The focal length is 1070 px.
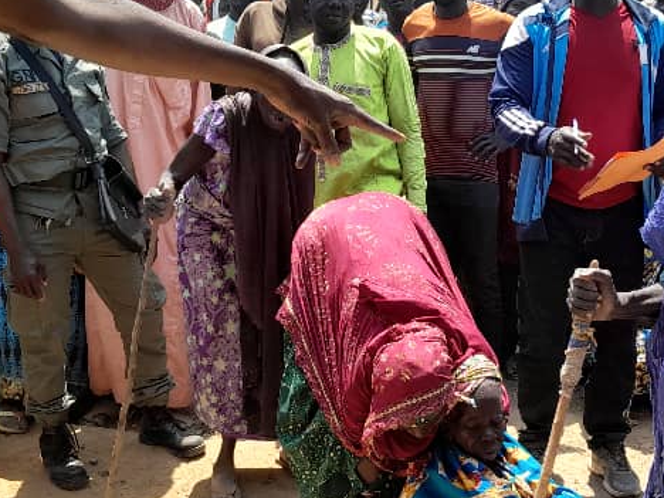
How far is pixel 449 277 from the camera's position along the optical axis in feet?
12.5

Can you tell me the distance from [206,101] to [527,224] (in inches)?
87.8

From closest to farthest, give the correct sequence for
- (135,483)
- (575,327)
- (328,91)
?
(328,91)
(575,327)
(135,483)

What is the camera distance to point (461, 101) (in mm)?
6141

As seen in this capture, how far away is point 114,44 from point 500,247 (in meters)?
4.89

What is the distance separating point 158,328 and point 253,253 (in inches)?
41.2

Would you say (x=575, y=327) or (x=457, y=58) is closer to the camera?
(x=575, y=327)

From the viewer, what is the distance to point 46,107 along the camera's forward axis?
5076 mm

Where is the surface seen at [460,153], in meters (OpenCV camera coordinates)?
(0.72, -0.53, 6.02)

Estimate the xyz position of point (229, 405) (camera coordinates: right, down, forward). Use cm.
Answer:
(-48, 73, 504)

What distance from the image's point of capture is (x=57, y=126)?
5124 millimetres

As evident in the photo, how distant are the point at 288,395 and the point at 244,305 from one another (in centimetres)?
79

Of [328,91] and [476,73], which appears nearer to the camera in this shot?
[328,91]

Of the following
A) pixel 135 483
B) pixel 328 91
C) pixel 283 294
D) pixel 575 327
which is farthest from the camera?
pixel 135 483

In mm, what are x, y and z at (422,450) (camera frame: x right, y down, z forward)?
(285, 637, 3362)

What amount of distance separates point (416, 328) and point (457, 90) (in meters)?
3.08

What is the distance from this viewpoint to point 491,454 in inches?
131

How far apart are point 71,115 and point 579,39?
2.37 m

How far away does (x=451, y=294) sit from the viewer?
12.0 ft

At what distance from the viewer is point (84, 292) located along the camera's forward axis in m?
6.29

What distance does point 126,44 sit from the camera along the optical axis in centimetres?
210

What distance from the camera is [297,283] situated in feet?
13.1

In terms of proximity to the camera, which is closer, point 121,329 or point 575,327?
point 575,327
